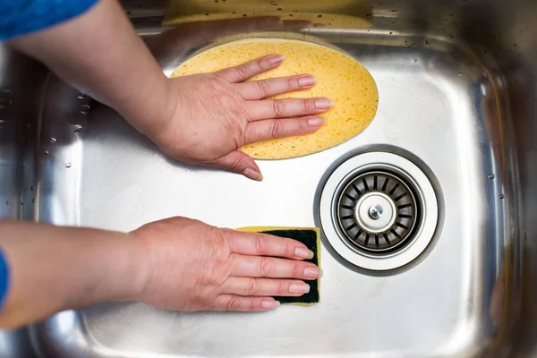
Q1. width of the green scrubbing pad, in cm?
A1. 7.3 centimeters

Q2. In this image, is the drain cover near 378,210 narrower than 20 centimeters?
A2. yes

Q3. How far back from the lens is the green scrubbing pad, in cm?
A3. 68.6 centimeters

